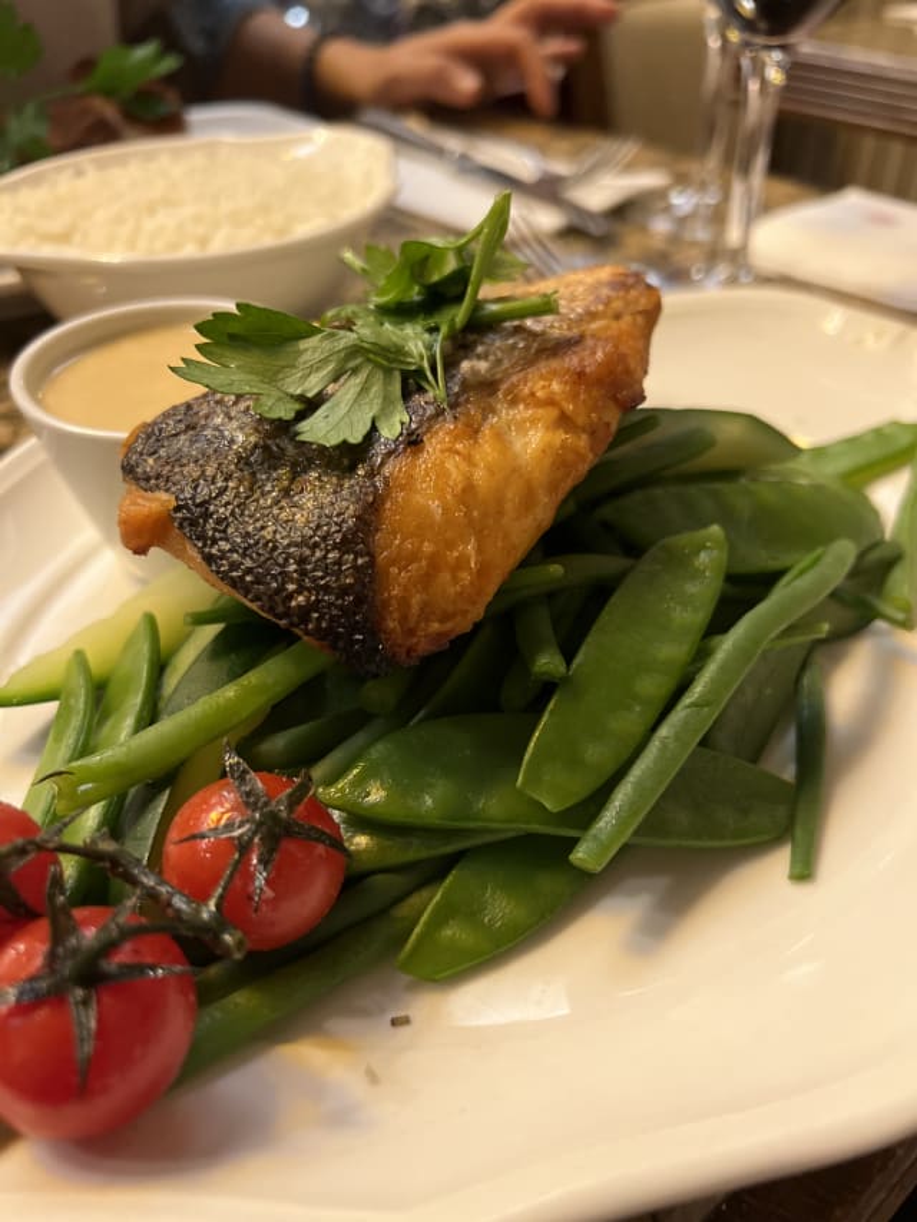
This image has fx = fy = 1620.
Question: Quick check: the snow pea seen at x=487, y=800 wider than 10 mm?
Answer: yes

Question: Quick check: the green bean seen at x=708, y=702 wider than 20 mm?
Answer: no

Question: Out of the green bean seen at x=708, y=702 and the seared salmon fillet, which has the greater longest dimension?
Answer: the seared salmon fillet

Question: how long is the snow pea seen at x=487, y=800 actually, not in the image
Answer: 87 mm

